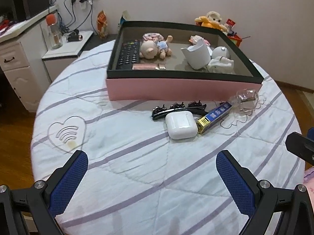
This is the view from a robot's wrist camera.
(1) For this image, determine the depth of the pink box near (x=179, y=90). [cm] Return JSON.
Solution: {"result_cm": 24.1}
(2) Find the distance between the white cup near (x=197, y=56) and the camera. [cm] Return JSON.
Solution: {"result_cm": 28.8}
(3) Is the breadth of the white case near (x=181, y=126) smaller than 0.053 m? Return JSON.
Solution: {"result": true}
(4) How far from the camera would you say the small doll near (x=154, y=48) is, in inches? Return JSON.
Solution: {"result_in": 12.0}
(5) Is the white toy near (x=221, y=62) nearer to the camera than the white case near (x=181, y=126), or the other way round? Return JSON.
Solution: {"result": "white case"}
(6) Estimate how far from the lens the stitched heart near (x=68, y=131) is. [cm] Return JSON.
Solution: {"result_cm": 20.0}
